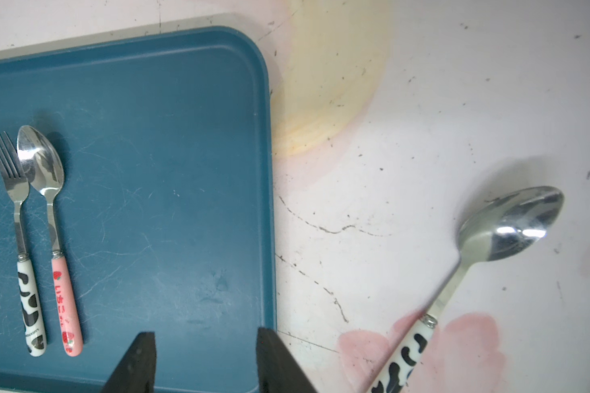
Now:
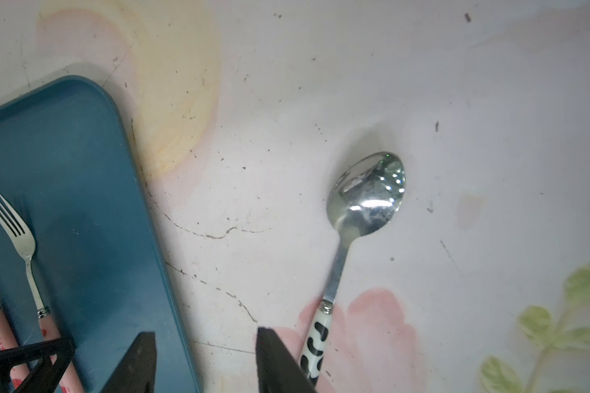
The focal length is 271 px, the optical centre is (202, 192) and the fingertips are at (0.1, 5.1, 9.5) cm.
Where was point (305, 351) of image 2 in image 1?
[395, 359]
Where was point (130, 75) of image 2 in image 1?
[283, 44]
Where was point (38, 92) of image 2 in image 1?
[179, 35]
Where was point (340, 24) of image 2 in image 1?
[525, 52]
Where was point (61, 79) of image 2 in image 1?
[212, 27]
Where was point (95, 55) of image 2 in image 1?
[248, 13]
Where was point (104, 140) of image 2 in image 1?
[237, 105]
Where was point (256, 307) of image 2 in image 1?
[352, 308]
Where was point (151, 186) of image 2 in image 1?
[274, 165]
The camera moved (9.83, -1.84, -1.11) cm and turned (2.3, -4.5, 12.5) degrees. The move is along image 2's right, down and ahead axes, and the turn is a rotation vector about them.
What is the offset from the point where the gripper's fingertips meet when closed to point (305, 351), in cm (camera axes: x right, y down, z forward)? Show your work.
In image 1: (395, 359)
Lens distortion: small
With the camera's turn undone = (395, 359) rotated by (-2.3, 4.5, -12.5) degrees = (471, 334)
Parallax in x = 471 - 305 = 166 px
Pixels from centre = 471 - 202 = 269 px
Depth = (focal length * move right - pixels from centre * move ahead) / parallax = (271 * 9.83 - 269 * (-1.11)) / 166 = (2663.93 - (-298.59)) / 166 = 2962.52 / 166 = 17.8 cm
Right of the camera ~ 6.7 cm
Down from the camera ~ 9.8 cm
From the fingertips = (right, down, depth) - fingertips = (6.7, 9.8, 17.8) - (0.1, 5.1, 9.5) = (6.6, 4.7, 8.3) cm
Would closing now pinch that exact spot? no
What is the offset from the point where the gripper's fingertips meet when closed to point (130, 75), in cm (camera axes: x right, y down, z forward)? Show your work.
In image 1: (283, 44)
Lens distortion: small
With the camera's turn undone = (283, 44) rotated by (-2.3, 4.5, -12.5) degrees = (271, 39)
Parallax in x = 271 - 130 = 141 px
Pixels from centre = 271 - 202 = 69 px
Depth = (focal length * move right - pixels from centre * move ahead) / parallax = (271 * 9.83 - 69 * (-1.11)) / 141 = (2663.93 - (-76.59)) / 141 = 2740.52 / 141 = 19.4 cm
Right of the camera ~ -5.2 cm
Down from the camera ~ -7.8 cm
From the fingertips = (right, down, depth) - fingertips = (-5.2, -7.8, 19.4) - (0.1, 5.1, 9.5) = (-5.3, -12.9, 9.9) cm
Would closing now pinch that exact spot? no
